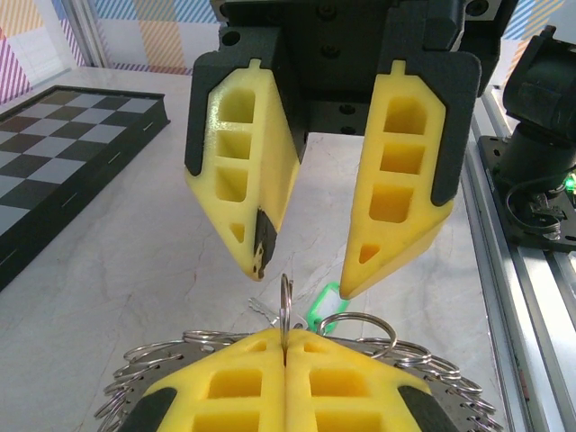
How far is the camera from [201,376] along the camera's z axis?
6.9 centimetres

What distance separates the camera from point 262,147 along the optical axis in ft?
0.341

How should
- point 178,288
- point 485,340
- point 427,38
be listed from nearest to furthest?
point 427,38
point 485,340
point 178,288

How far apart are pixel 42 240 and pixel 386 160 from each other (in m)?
0.340

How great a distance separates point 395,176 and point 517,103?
315 mm

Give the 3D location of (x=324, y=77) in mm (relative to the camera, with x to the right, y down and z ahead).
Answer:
(16, -52, 132)

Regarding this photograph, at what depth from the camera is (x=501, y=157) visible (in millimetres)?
391

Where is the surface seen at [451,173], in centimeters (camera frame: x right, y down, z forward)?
(4.3, -1.1, 8.9)

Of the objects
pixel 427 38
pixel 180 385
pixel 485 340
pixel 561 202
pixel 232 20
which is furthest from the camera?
pixel 561 202

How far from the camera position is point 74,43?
72.7cm

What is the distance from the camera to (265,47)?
106mm

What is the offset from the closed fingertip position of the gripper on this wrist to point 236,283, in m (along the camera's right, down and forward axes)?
(-0.040, 0.021, 0.203)

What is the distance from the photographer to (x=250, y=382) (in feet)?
0.238

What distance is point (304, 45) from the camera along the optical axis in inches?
4.67

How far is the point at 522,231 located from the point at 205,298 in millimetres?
293

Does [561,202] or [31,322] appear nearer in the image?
[31,322]

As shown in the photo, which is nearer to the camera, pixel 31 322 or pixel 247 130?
pixel 247 130

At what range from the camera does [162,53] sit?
0.741 metres

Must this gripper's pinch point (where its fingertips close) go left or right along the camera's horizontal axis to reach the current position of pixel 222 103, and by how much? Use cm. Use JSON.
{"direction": "left", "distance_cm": 1.9}

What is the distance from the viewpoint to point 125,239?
337mm

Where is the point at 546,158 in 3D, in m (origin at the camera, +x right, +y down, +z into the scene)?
(0.254, -0.056, 0.336)

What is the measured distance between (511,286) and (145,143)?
0.439 m

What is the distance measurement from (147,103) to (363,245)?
0.462 metres

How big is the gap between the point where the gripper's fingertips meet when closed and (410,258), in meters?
0.043

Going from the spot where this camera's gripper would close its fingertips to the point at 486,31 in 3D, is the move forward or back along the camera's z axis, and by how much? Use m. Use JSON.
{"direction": "forward", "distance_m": 0.021}

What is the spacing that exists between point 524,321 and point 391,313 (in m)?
0.101
